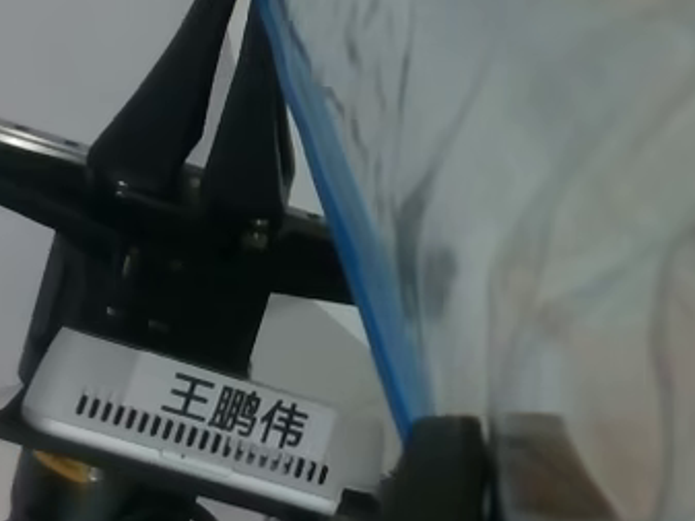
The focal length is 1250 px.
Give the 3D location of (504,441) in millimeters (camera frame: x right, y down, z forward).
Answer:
(14, 16, 109)

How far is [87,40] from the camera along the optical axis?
82.3cm

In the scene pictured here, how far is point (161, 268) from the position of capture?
13.11 inches

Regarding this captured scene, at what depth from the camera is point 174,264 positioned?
13.15 inches

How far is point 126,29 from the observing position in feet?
2.72

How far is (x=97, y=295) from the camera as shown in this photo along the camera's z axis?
0.33 metres

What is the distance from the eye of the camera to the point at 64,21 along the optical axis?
0.81 meters

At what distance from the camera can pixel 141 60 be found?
2.753 feet

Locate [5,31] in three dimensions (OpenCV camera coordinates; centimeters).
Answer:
(-21.3, -14.4, 80.3)

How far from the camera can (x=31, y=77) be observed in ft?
2.69

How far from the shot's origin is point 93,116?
2.767ft
